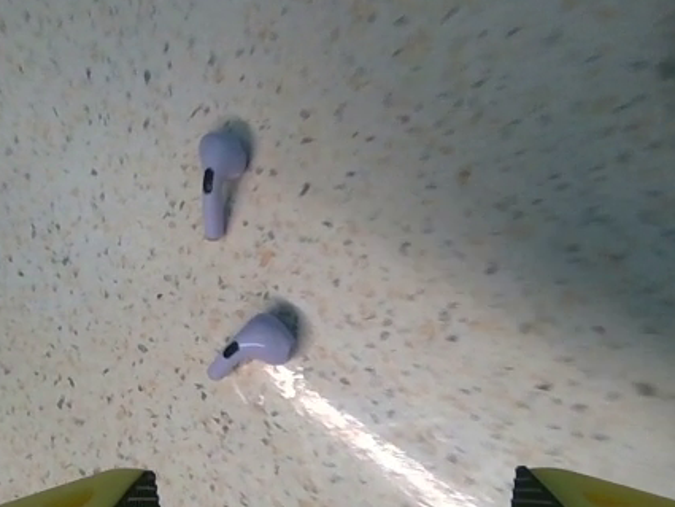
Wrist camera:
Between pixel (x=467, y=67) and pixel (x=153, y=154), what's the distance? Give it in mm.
107 mm
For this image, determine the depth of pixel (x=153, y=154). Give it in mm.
209 mm
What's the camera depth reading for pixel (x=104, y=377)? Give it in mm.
220 mm
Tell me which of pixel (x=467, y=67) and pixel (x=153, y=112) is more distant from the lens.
pixel (x=153, y=112)
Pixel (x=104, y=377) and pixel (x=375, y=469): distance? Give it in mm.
106 mm
